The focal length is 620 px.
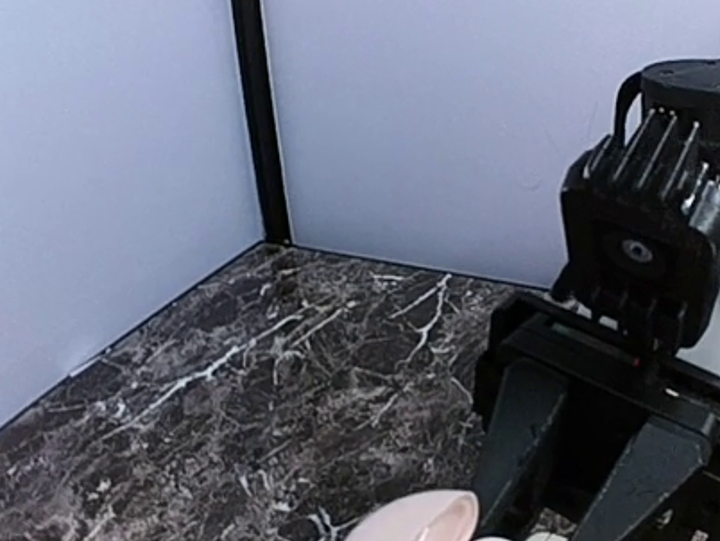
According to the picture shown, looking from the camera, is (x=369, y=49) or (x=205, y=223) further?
(x=205, y=223)

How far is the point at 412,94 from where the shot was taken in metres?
0.76

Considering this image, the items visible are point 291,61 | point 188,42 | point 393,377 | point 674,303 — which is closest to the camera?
point 674,303

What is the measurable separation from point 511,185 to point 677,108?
571mm

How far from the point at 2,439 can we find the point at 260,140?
55.1 centimetres

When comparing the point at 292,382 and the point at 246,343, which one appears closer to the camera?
the point at 292,382

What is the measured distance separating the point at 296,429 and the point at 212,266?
40.1cm

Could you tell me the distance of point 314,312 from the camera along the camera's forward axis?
70.0 cm

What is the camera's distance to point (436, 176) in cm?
79.7

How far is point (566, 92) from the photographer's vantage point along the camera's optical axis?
2.141ft

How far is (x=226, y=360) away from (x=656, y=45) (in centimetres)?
56.8

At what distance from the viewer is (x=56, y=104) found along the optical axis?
60.3 cm

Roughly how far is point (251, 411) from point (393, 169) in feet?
1.34

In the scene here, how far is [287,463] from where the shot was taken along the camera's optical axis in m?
0.49

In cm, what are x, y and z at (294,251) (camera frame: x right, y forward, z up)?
(-9.1, 85.5, 2.6)

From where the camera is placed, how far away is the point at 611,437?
164 mm

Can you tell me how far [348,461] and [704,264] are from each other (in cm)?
41.8

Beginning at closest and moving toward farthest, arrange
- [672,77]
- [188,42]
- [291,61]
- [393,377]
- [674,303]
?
[674,303]
[672,77]
[393,377]
[188,42]
[291,61]

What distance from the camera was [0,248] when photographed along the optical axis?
573 mm

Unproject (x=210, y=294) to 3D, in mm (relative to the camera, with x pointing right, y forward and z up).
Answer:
(-190, 767, -30)

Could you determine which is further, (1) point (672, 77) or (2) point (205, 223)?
(2) point (205, 223)

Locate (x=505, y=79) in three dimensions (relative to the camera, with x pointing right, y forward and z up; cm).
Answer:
(16.9, 68.6, 22.5)

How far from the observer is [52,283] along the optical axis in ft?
2.09
